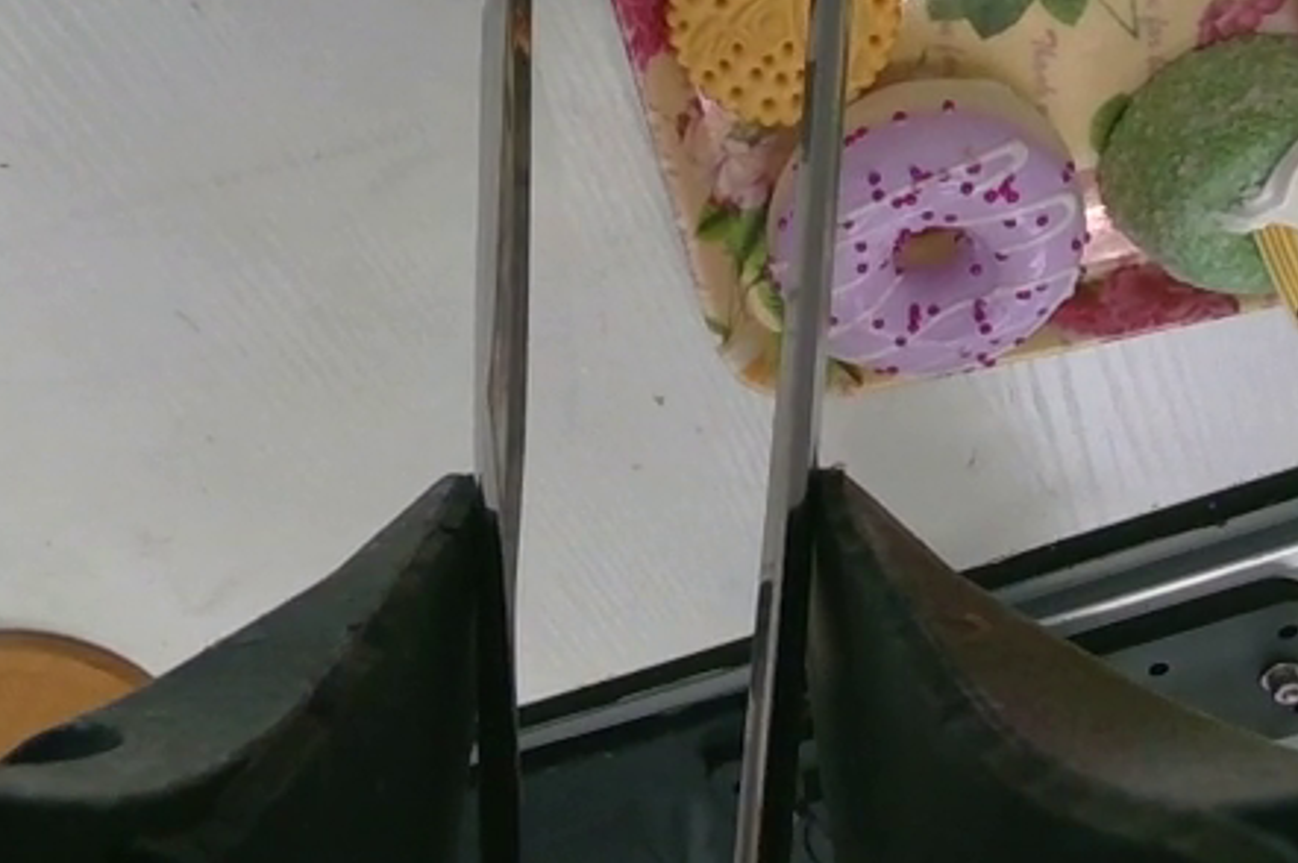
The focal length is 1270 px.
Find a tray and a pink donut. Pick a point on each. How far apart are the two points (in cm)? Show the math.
Tray: at (1052, 4), depth ≈ 26.7 cm
Pink donut: at (958, 174), depth ≈ 25.5 cm
Offset across the image ≈ 4.4 cm
Depth offset = 26.7 - 25.5 = 1.2 cm
Distance = sqrt(offset across the image^2 + depth offset^2) = sqrt(4.4^2 + 1.2^2) = 4.6 cm
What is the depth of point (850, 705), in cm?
10.3
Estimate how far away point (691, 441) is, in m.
0.344
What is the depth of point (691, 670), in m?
0.405
